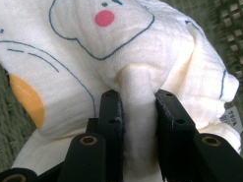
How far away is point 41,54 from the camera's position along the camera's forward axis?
0.338 ft

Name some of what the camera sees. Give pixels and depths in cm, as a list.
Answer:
- cloth (116, 38): 9.6 cm

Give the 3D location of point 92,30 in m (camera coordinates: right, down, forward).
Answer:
(-0.013, -0.028, 0.098)

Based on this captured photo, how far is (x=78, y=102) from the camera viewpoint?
106 millimetres

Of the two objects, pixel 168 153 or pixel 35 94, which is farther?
pixel 35 94

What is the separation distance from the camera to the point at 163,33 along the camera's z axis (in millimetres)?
103

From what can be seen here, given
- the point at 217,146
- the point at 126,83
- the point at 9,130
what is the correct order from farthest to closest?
the point at 9,130
the point at 126,83
the point at 217,146

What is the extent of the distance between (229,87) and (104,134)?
80 mm

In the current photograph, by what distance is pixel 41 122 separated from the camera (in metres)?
0.102

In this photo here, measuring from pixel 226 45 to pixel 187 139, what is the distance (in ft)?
0.531

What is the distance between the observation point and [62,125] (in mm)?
105

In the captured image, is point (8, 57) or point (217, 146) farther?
point (8, 57)

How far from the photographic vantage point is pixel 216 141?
72 mm

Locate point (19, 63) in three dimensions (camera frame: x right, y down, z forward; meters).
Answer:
(-0.048, -0.013, 0.100)

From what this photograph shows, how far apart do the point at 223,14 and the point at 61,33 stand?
0.530 feet

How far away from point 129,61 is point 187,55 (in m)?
0.036

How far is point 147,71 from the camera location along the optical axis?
96 millimetres

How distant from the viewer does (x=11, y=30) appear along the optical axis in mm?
100
